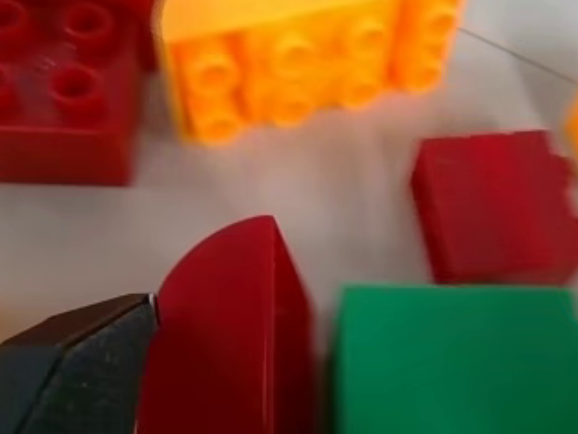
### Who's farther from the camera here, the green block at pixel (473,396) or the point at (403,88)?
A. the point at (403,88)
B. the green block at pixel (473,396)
A.

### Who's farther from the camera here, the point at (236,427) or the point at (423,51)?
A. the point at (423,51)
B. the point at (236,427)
A.

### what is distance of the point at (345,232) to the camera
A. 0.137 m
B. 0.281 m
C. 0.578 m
A.

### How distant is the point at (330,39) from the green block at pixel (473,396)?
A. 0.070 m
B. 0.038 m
A.

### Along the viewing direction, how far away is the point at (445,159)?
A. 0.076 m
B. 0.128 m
B.

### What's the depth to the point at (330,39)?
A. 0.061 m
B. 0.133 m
B.

